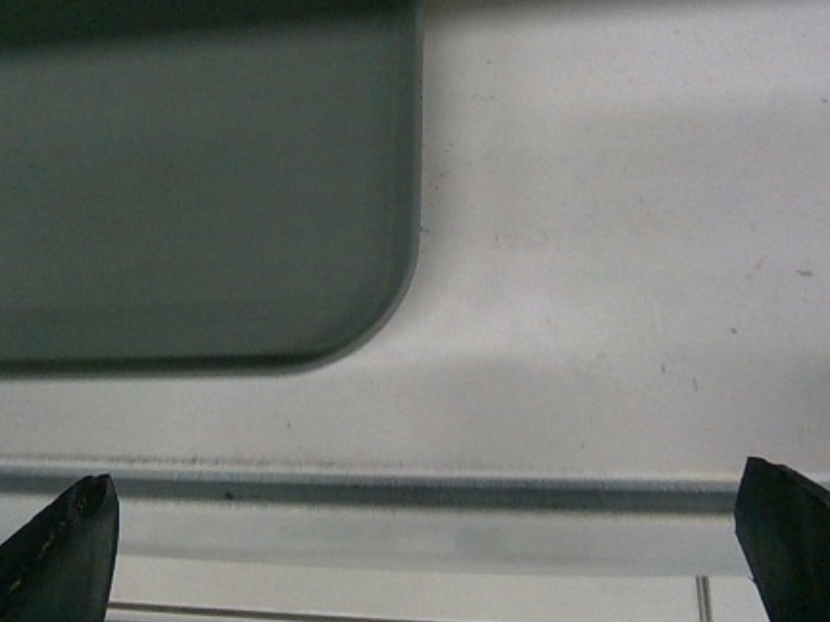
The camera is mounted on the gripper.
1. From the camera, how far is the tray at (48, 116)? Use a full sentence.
The tray at (48, 116) has a depth from the camera of 22.8 centimeters.
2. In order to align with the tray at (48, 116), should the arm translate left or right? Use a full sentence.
To grasp the tray at (48, 116), the jaws have to slide left.
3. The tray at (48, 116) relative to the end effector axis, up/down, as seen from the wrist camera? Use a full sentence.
On the wrist cam picture, the tray at (48, 116) is away from where the fingers aim, vertically, by 0.9 centimeters up.
